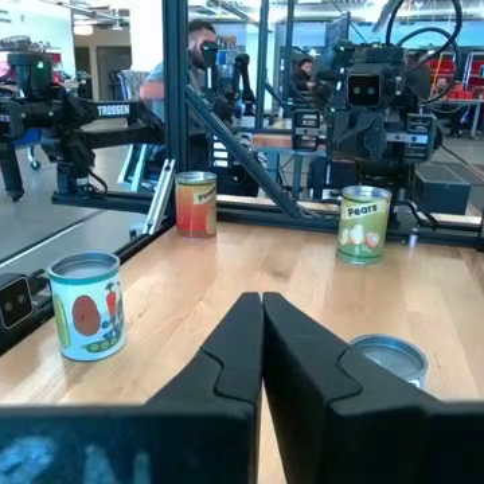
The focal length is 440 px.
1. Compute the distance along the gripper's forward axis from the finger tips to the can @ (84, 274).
about 0.276m
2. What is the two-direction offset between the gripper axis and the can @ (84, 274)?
0.144m to the left, 0.120m down
